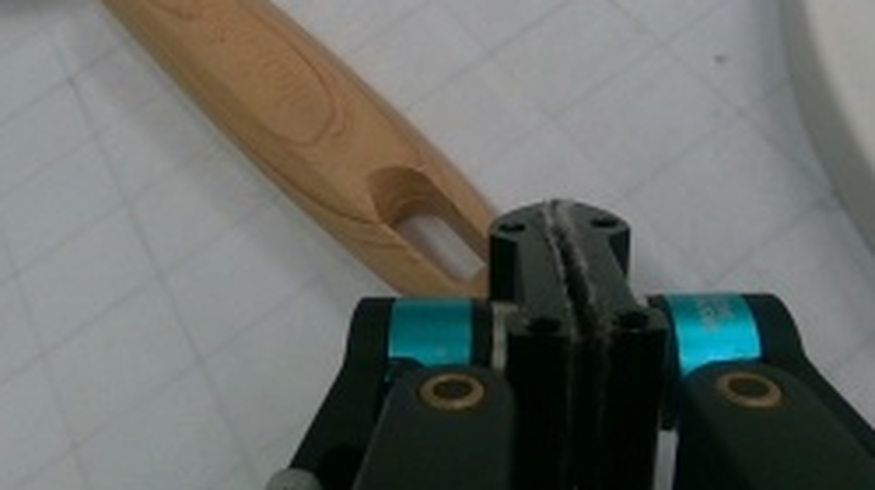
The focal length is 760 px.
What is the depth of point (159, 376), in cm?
12.5
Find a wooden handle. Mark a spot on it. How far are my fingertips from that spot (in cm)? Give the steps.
Where the fingertips would meet: pixel (533, 284), depth ≈ 11.2 cm
Wooden handle: pixel (278, 92), depth ≈ 12.4 cm
Forward = object depth − fingertip depth = 12.4 − 11.2 = 1.2 cm
Right of the fingertips ≈ -4.1 cm
Down from the fingertips ≈ -3.1 cm
Total distance = √(forward² + right² + down²) = √(1.2² + (-4.1)² + (-3.1)²) = 5.3 cm
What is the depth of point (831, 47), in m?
0.11
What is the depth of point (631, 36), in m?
0.14
